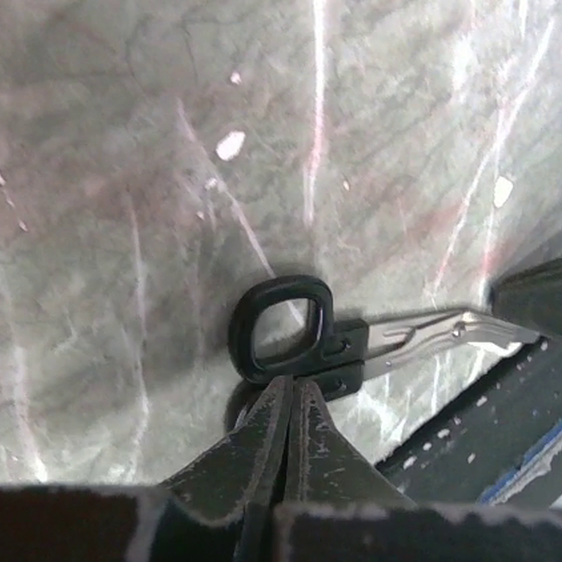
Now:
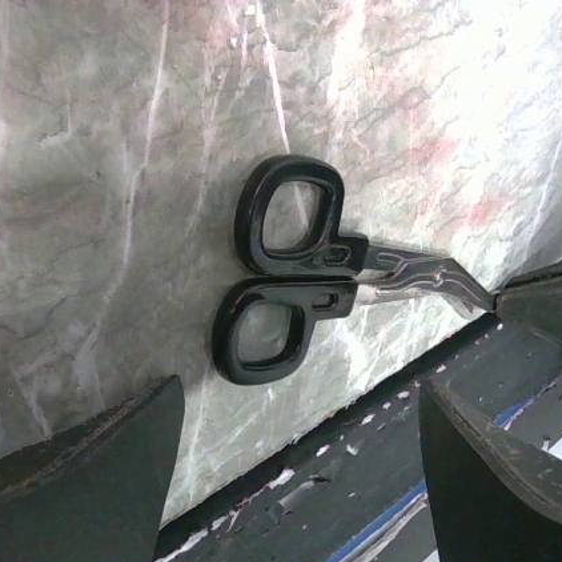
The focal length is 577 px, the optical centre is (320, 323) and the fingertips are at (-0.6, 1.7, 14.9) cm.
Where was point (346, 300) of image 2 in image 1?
[355, 379]
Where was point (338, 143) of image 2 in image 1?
[325, 254]
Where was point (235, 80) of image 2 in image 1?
[209, 243]
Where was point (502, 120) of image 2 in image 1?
[507, 166]
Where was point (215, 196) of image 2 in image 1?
[213, 338]
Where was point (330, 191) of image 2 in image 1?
[316, 300]
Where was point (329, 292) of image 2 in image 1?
[336, 377]
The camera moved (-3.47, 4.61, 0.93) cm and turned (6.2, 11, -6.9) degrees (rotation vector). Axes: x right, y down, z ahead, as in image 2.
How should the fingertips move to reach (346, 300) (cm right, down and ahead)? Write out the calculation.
Same point in image 1: (355, 379)
Lens distortion: small
Without the rotation = (355, 379) rotated by (-6.2, -11, 6.9) degrees = (233, 441)
Shift in y = 441 - 300 = 141 px
Pixels from centre = 441 - 323 = 118 px
Depth = (focal length · move down - pixels from centre · move ahead) / shift = (577 · 4.61 - 118 · 0.93) / 141 = (2659.97 - 109.74) / 141 = 2550.23 / 141 = 18.1 cm
Right of the camera = (x - centre x) · depth / focal length = (346 - 320) · 18.1 / 577 = 0.8 cm
Down from the camera = (y - centre y) · depth / focal length = (300 - 323) · 18.1 / 577 = -0.7 cm
From the fingertips = (right, down, depth) - fingertips = (0.8, -0.7, 18.1) - (-0.6, 1.7, 14.9) = (1.4, -2.4, 3.2) cm
Would the fingertips close on that exact spot? no
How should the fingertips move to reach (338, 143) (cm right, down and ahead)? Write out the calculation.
Same point in image 1: (325, 254)
Lens distortion: small
Without the rotation = (325, 254) rotated by (-6.2, -11, 6.9) degrees = (218, 311)
Shift in y = 311 - 143 = 168 px
Pixels from centre = 311 - 323 = -12 px
Depth = (focal length · move down - pixels from centre · move ahead) / shift = (577 · 4.61 - (-12) · 0.93) / 168 = (2659.97 - (-11.16)) / 168 = 2671.13 / 168 = 15.9 cm
Right of the camera = (x - centre x) · depth / focal length = (338 - 320) · 15.9 / 577 = 0.5 cm
Down from the camera = (y - centre y) · depth / focal length = (143 - 323) · 15.9 / 577 = -5.0 cm
From the fingertips = (right, down, depth) - fingertips = (0.5, -5.0, 15.9) - (-0.6, 1.7, 14.9) = (1.1, -6.7, 1.0) cm
Would the fingertips close on that exact spot? no
